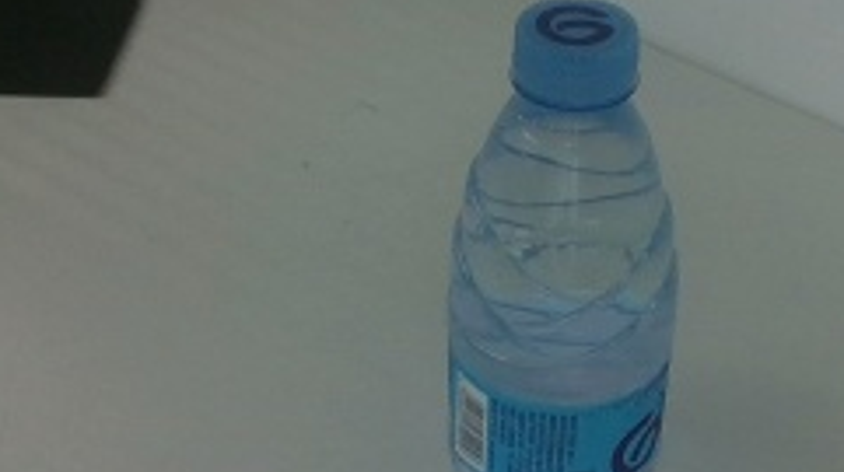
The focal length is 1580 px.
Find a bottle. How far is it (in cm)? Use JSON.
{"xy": [562, 249], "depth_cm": 40.8}
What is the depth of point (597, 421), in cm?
43.9
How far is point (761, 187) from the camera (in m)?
0.619
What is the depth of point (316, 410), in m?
0.515
